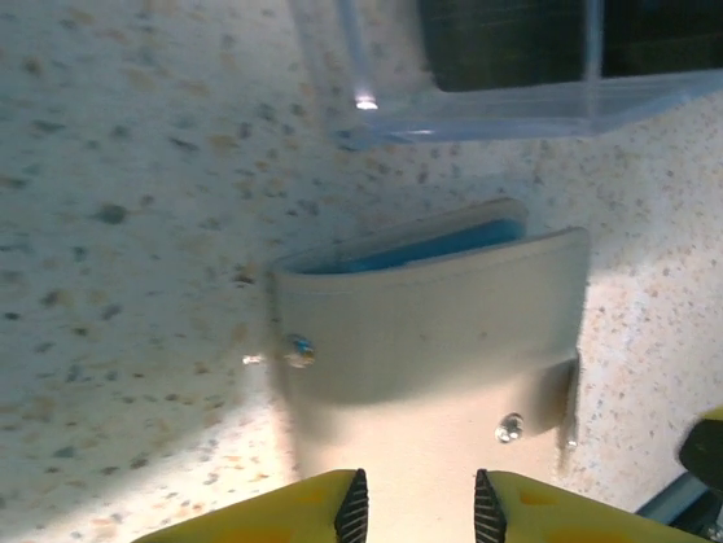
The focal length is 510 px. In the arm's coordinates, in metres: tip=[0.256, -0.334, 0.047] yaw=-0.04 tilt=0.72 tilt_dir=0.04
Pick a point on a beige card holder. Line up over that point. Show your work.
Beige card holder: at (430, 372)
Going straight down, the gripper lands at: (357, 441)
Error right in the image ≈ 0.018 m
Error up in the image ≈ 0.012 m
Image right, in the arm's axes = (cos(yaw), sin(yaw)) = (cos(-0.04), sin(-0.04)) = (0.999, -0.040)
Image up, in the arm's axes = (-sin(yaw), cos(yaw)) = (0.040, 0.999)
Move = error right · image right + error up · image up = 0.018 · (0.999, -0.040) + 0.012 · (0.040, 0.999) = (0.018, 0.011) m
New position = tip + move = (0.256, -0.334) + (0.018, 0.011) = (0.274, -0.323) m
Length of the move = √(0.018² + 0.011²) = 0.021 m
Lined up before the move (within 0.02 m)? 0.021 ≥ 0.02, so no
